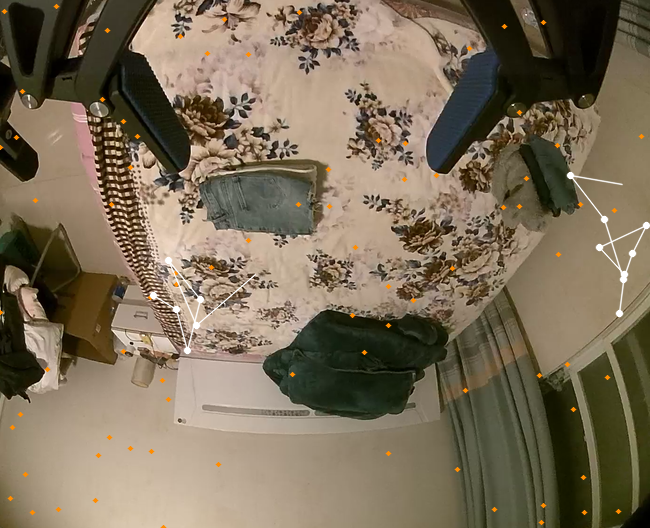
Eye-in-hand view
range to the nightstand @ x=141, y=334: 1.7 m
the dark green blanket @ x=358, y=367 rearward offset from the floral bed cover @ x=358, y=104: 0.8 m
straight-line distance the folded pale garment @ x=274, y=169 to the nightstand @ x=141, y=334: 1.7 m
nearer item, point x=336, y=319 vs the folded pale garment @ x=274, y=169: The folded pale garment @ x=274, y=169
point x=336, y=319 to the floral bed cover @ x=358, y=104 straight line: 1.0 m
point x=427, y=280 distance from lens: 1.3 m
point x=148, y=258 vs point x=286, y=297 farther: Point x=286, y=297
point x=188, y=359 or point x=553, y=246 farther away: Point x=188, y=359
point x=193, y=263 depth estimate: 1.2 m
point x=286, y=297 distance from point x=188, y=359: 1.2 m
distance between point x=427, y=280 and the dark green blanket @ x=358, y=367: 0.6 m
